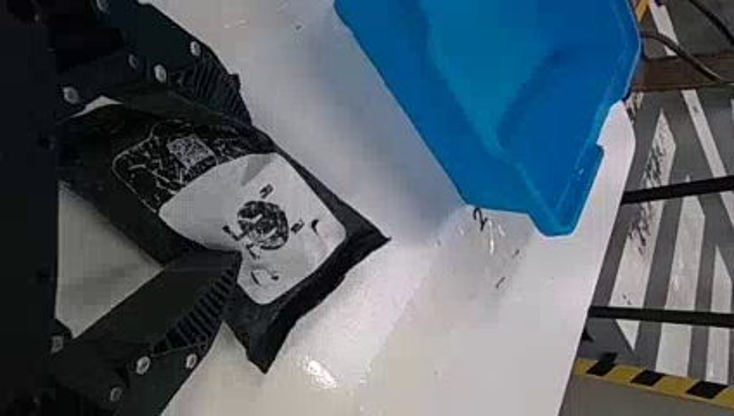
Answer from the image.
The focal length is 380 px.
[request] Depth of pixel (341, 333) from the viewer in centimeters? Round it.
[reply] 22
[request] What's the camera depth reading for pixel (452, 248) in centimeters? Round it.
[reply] 29
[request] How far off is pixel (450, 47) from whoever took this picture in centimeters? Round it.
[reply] 33
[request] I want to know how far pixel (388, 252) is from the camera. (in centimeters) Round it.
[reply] 25
